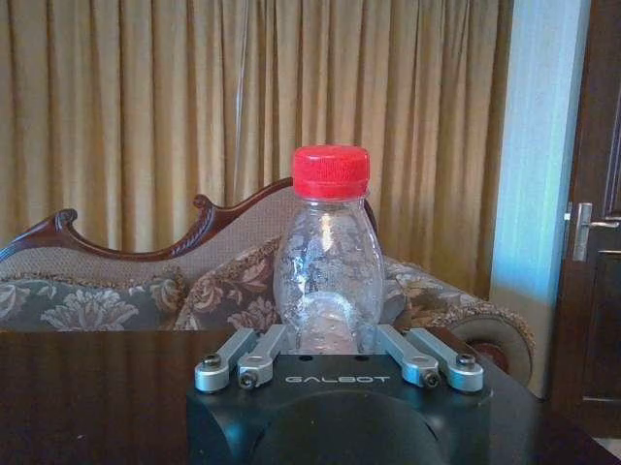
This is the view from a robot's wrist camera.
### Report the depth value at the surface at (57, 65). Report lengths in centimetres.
199 centimeters

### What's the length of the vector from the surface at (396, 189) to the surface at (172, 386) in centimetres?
215 centimeters

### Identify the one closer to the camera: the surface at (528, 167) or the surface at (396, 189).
The surface at (528, 167)

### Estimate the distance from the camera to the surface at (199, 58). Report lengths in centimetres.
209 centimeters

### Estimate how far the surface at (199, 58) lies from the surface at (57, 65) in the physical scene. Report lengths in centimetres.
73 centimeters

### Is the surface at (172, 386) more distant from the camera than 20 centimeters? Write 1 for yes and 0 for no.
1

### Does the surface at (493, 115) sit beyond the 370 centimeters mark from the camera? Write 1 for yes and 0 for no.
0

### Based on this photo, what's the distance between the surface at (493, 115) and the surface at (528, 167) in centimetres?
72 centimeters

